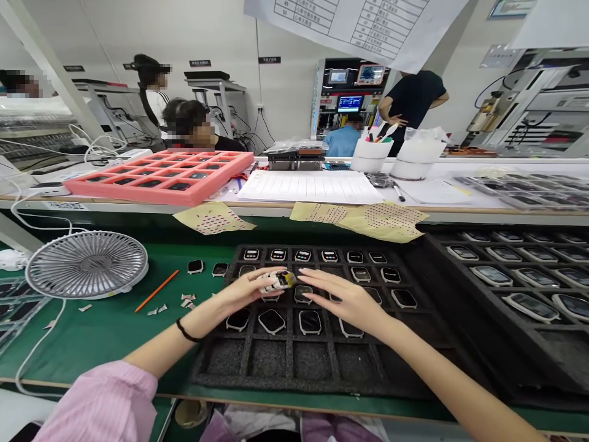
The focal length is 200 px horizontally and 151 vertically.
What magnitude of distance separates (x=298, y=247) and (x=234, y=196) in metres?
0.265

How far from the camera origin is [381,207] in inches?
15.70

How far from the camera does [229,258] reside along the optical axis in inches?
21.23

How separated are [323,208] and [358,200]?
0.071 m

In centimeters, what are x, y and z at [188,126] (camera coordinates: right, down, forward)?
(-47.2, -56.0, 83.7)

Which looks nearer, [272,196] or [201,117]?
[272,196]

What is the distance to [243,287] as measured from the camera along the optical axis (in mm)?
316

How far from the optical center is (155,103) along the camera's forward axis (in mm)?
1435

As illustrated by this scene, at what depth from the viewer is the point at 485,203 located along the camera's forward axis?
426mm

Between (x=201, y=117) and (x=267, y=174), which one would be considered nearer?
(x=267, y=174)

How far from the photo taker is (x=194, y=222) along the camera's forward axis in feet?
1.453

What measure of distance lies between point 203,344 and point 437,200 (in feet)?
1.860

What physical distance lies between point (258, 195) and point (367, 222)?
0.245 m

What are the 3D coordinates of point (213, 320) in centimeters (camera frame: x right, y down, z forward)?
(-13.0, 20.9, 29.9)

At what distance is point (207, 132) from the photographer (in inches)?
39.76

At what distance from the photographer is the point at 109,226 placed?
1.107 m

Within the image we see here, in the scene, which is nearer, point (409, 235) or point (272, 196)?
point (272, 196)

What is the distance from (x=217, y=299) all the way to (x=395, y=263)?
43.5cm

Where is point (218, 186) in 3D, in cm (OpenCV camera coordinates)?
(-17.8, -10.5, 44.2)

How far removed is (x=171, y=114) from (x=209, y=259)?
3.053 feet

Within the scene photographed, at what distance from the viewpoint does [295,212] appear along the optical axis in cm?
40.8
